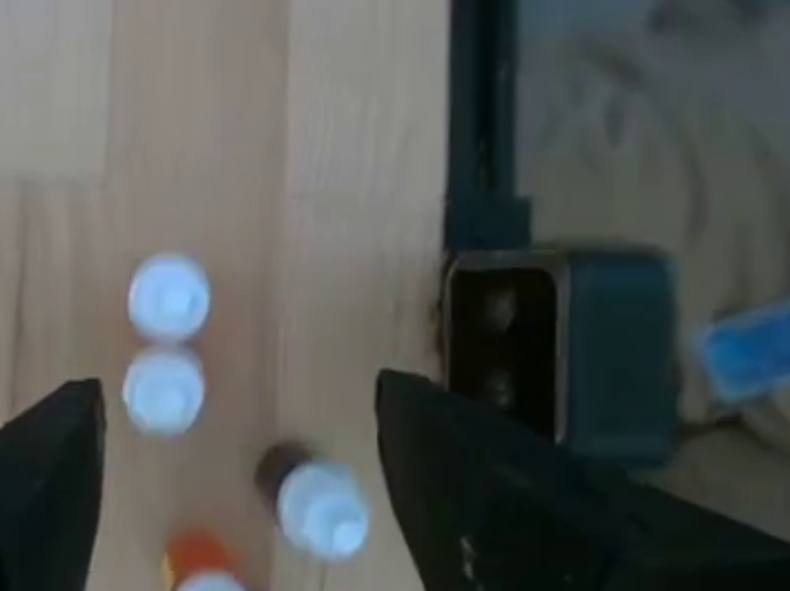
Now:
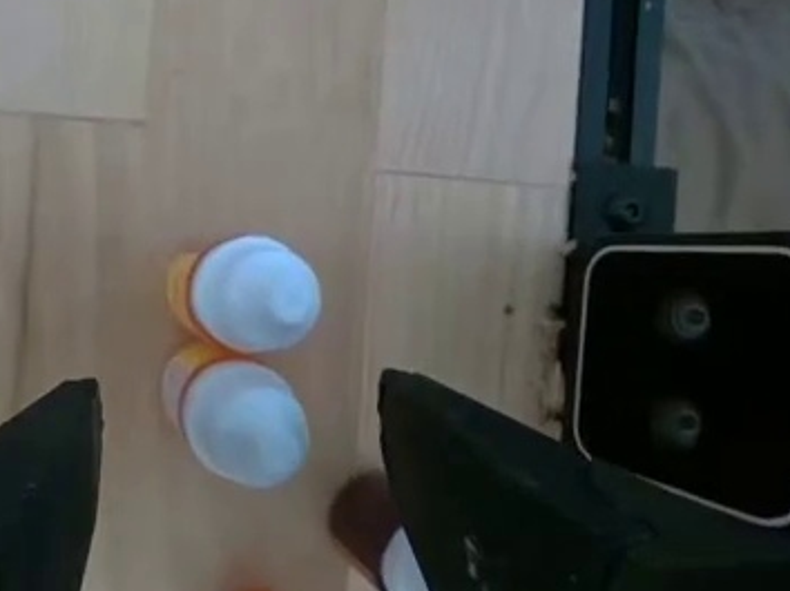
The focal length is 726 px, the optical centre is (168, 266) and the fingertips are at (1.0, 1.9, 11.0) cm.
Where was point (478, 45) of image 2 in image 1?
[363, 108]
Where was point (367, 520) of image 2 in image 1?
[277, 472]
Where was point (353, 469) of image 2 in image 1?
[276, 437]
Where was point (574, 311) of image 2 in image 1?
[443, 309]
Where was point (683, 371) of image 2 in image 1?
[500, 353]
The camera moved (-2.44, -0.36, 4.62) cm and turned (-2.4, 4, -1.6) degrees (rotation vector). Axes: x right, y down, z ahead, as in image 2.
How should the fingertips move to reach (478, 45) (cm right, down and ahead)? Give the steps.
In image 1: (363, 108)
Lens distortion: small
With the camera's turn undone = (363, 108) rotated by (2.4, -4, 1.6) degrees = (316, 83)
Shift in x = 316 − 478 = -162 px
Pixels from centre = 316 − 168 = 148 px
Depth = (focal length × move right − pixels from centre × move ahead) / shift = (726 × (-2.44) − 148 × 4.62) / (-162) = (-1771.44 − 683.76) / (-162) = -2455.2 / (-162) = 15.2 cm
Right of the camera = (x − centre x) × depth / focal length = (478 − 168) × 15.2 / 726 = 6.5 cm
Down from the camera = (y − centre y) × depth / focal length = (45 − 266) × 15.2 / 726 = -4.6 cm
Offset = (right, down, depth) − fingertips = (6.5, -4.6, 15.2) − (1.0, 1.9, 11.0) = (5.5, -6.5, 4.2) cm
Between the fingers? no
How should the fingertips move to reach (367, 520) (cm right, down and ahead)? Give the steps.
In image 1: (277, 472)
Lens distortion: small
With the camera's turn undone = (277, 472) rotated by (2.4, -4, 1.6) degrees = (219, 440)
Shift in x = 219 − 367 = -148 px
Pixels from centre = 219 − 168 = 51 px
Depth = (focal length × move right − pixels from centre × move ahead) / shift = (726 × (-2.44) − 51 × 4.62) / (-148) = (-1771.44 − 235.62) / (-148) = -2007.06 / (-148) = 13.6 cm
Right of the camera = (x − centre x) × depth / focal length = (367 − 168) × 13.6 / 726 = 3.7 cm
Down from the camera = (y − centre y) × depth / focal length = (520 − 266) × 13.6 / 726 = 4.8 cm
Offset = (right, down, depth) − fingertips = (3.7, 4.8, 13.6) − (1.0, 1.9, 11.0) = (2.7, 2.9, 2.6) cm
Between the fingers? no
